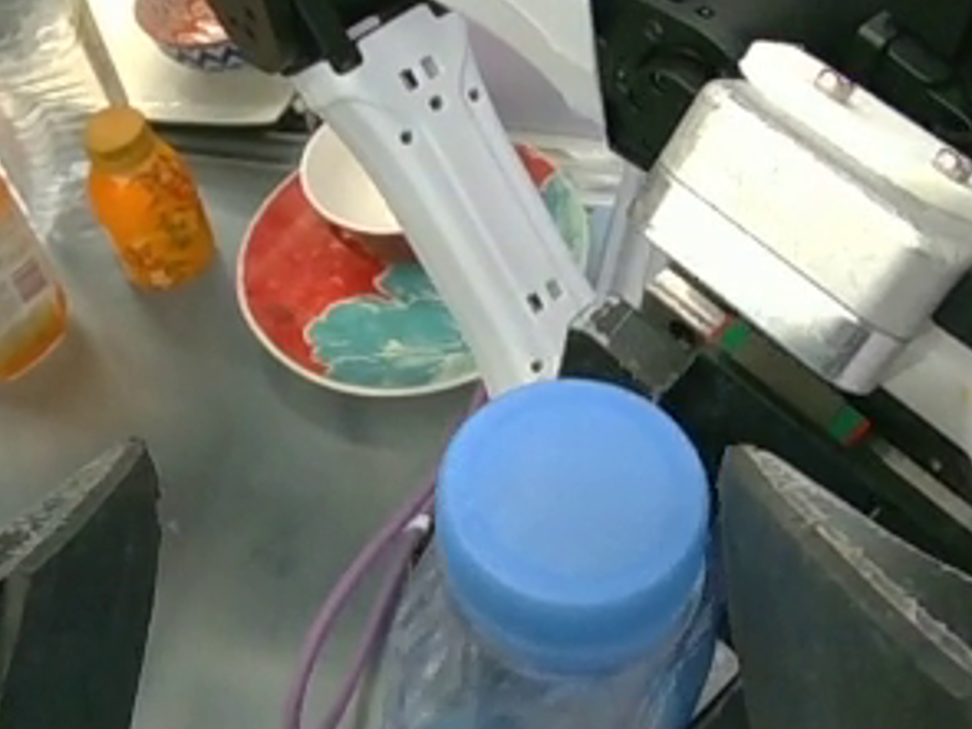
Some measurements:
(1) Is the blue cap at (574, 493) less wide than 2 cm? Write 1 for yes and 0 for no.
Solution: 0
(2) Image-space vertical direction needed to move the blue-labelled bottle at (551, 641) onto the blue cap at (574, 493): up or down?
Solution: up
